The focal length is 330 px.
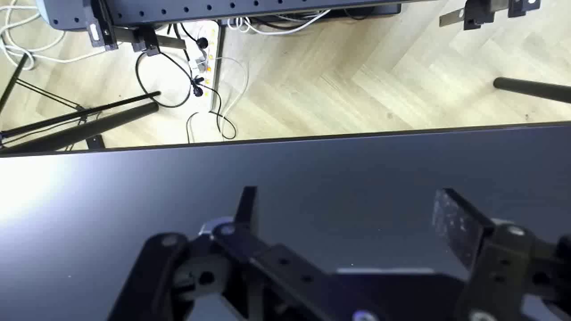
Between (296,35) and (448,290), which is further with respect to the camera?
(296,35)

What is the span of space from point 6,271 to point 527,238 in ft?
2.519

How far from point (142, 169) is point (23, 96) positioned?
1.386 m

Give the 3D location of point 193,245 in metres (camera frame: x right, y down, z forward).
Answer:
(-0.032, 0.029, 0.113)

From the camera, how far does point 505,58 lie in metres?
1.197

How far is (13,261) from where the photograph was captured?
574mm

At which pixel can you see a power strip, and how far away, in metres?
[205, 67], 1.277 metres

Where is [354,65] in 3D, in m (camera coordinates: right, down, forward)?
(0.259, -0.371, 1.254)

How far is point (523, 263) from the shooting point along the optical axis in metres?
0.091

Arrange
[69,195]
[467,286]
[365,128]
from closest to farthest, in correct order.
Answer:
[467,286] < [69,195] < [365,128]

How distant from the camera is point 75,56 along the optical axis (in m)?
1.378

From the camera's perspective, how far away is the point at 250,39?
125.5 cm

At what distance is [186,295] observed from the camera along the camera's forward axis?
110 mm

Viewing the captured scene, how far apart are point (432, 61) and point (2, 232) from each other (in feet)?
4.331

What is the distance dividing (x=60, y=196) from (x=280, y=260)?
56.3 cm

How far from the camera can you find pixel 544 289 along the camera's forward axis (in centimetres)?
11.4

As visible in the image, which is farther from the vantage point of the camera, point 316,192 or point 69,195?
point 69,195

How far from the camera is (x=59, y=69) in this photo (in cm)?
140.1
